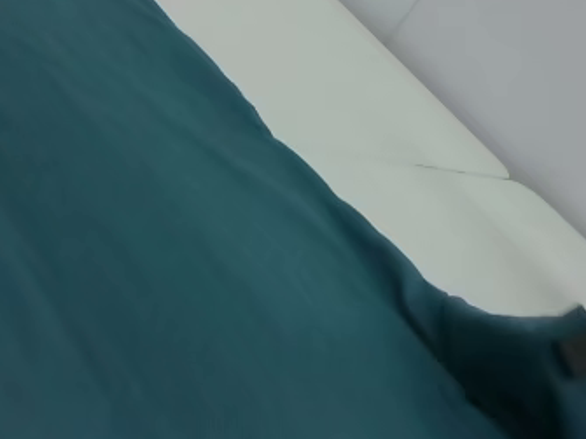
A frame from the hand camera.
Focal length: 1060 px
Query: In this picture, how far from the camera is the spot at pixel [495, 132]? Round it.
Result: 37 inches.
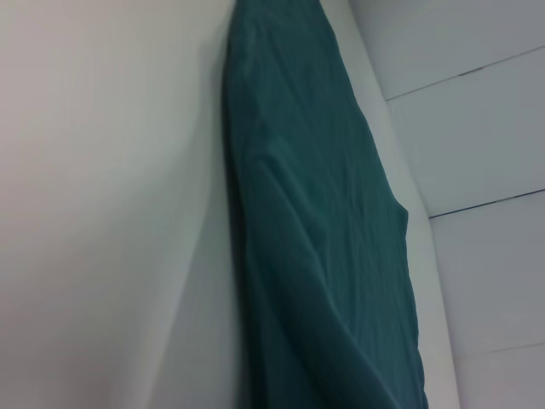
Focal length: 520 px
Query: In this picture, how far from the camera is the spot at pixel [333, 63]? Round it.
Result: 25 inches.
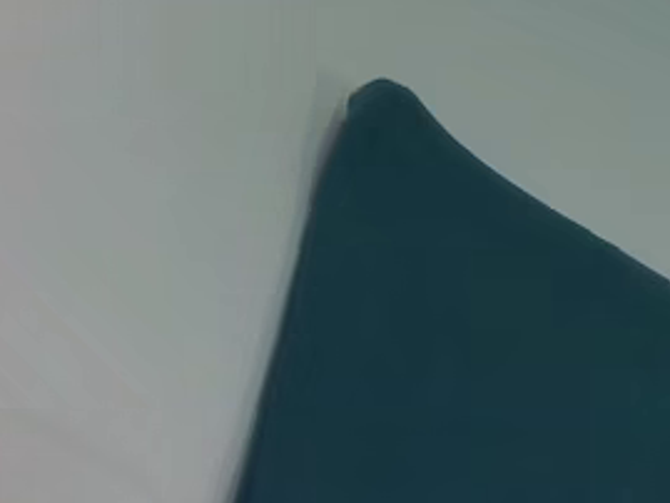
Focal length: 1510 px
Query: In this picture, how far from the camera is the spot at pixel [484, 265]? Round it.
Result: 17 inches.
